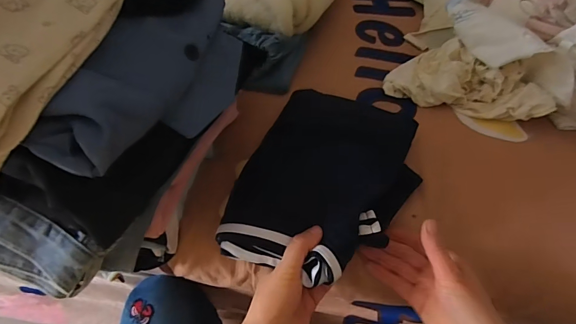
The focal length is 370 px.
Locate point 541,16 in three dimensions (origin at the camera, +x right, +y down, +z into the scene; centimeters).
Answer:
(35.4, -20.3, 51.9)

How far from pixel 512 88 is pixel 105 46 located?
1.652 feet

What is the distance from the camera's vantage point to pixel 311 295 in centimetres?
39.1

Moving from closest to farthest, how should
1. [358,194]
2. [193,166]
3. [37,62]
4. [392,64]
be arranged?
[37,62] → [358,194] → [193,166] → [392,64]

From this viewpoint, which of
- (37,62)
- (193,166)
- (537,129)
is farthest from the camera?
(537,129)

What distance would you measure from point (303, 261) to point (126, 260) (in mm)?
172

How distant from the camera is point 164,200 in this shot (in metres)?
0.397

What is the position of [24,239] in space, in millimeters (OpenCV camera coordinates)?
(-230, 68, 312)

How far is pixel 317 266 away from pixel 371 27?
0.462m

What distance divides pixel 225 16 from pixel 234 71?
0.860ft

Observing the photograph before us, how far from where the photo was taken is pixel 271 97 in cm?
54.7

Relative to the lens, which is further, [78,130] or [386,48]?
[386,48]

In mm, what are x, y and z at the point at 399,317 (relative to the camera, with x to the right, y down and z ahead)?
(138, 194, 468)

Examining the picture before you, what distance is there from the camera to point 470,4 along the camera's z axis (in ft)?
1.684

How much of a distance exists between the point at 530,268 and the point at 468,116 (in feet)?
0.671

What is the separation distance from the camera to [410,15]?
2.218ft

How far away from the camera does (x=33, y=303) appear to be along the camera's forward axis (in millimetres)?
598

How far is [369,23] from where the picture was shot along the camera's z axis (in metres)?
0.653

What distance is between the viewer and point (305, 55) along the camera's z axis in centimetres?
58.7

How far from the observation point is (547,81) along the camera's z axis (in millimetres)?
489

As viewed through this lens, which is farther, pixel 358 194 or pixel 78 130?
pixel 358 194

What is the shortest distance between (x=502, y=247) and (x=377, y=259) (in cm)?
15.0

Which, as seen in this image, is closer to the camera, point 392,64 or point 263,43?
point 263,43
